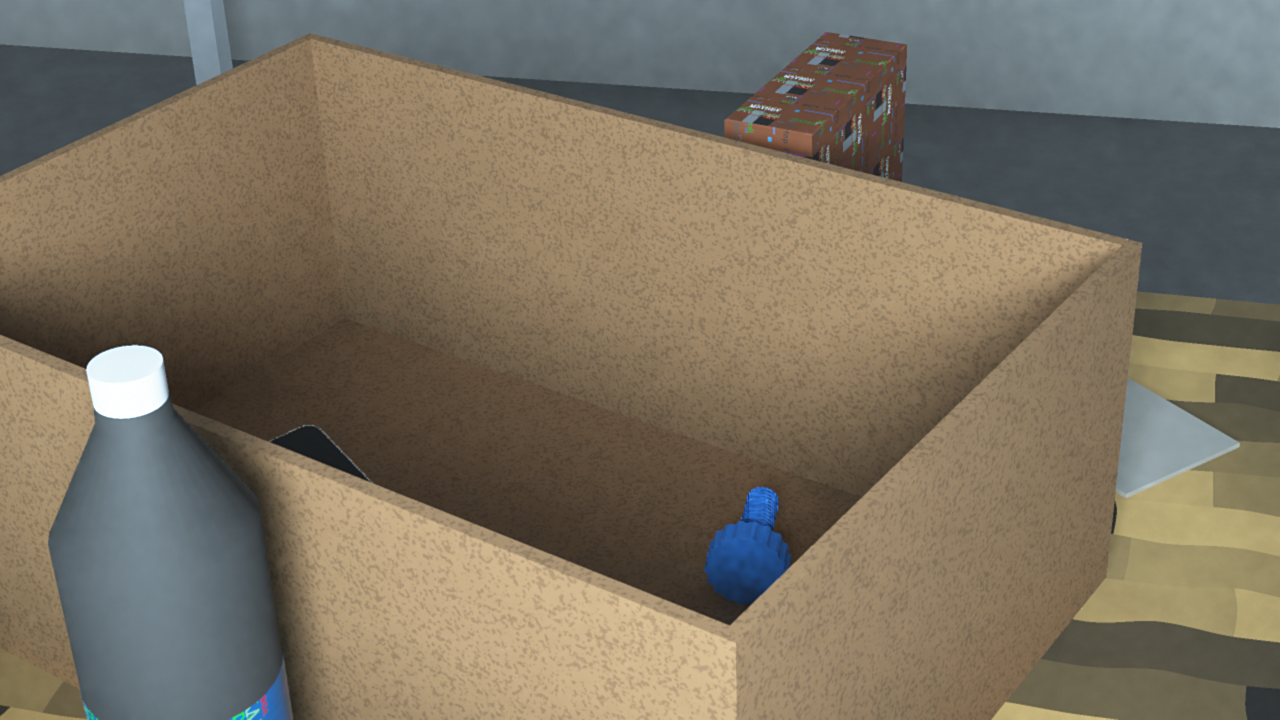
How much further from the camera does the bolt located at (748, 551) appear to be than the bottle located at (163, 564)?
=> ~0.33 m
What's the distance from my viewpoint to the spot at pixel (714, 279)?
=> ~1.24 m
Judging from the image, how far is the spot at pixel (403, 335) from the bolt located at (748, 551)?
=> ~0.40 m
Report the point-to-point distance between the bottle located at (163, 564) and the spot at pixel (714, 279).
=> ~0.51 m
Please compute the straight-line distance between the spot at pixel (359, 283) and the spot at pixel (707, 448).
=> ~0.30 m
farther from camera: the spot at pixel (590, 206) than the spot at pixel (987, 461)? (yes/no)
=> yes
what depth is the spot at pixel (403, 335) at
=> ~1.43 m
